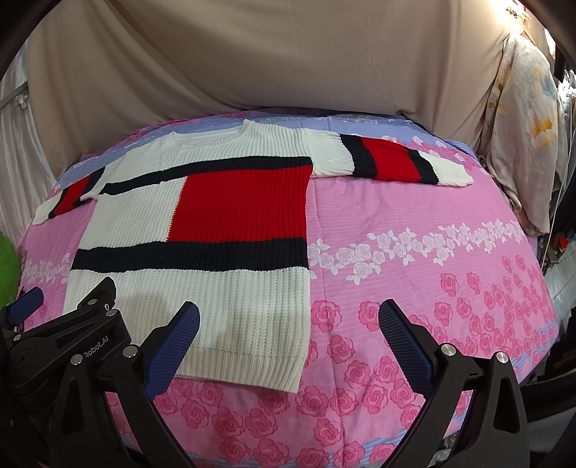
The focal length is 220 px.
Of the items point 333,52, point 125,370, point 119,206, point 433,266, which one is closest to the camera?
point 125,370

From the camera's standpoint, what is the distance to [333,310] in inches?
9.67

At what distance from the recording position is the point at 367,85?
455mm

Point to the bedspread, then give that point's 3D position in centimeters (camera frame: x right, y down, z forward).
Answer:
(413, 201), at (22.7, -7.4, 35.9)

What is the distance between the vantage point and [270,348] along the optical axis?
0.693 ft

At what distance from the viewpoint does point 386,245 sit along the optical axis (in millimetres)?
299

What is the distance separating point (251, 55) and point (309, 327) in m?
0.569

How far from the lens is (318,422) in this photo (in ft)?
0.552

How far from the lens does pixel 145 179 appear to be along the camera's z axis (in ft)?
1.258

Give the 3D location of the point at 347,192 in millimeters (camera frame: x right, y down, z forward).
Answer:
(98, -85, 366)

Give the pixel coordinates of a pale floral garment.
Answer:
(521, 119)

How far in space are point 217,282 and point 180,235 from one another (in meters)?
0.100

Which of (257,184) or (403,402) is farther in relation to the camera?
(257,184)

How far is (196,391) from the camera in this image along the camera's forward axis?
0.185 metres

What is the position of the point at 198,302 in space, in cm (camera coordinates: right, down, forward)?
(-10.7, 7.1, 24.0)

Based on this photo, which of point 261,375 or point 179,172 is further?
point 179,172

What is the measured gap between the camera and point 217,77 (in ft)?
1.504

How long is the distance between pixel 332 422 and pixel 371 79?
2.232 ft

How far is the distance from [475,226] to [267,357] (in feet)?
1.418
